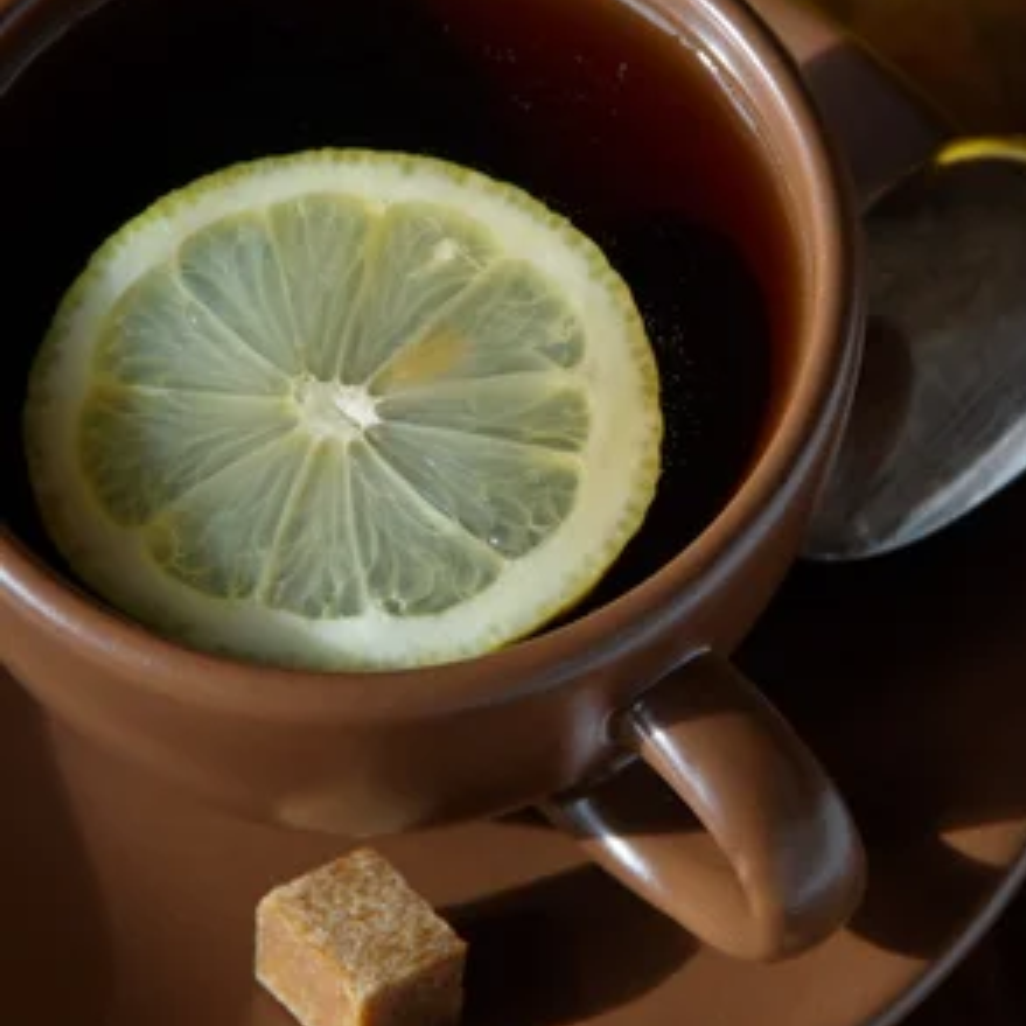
Operator: Range to the brown sugar cube located at x=358, y=961? Use a full sentence.
Robot: The z-distance from the camera to the brown sugar cube located at x=358, y=961 is 37.9 cm.
Operator: farther from camera: the cup handle located at x=737, y=810 or the spoon bowl located at x=978, y=337? Use a full sentence.
Robot: Ranking the cup handle located at x=737, y=810 and the spoon bowl located at x=978, y=337 by depth, the farther comes out as the spoon bowl.
Operator: Work out how far the spoon bowl located at x=978, y=337 is from the brown sugar cube located at x=358, y=961. Use a full sentence.
Robot: Between the spoon bowl located at x=978, y=337 and the brown sugar cube located at x=358, y=961, the distance is 9.6 cm.
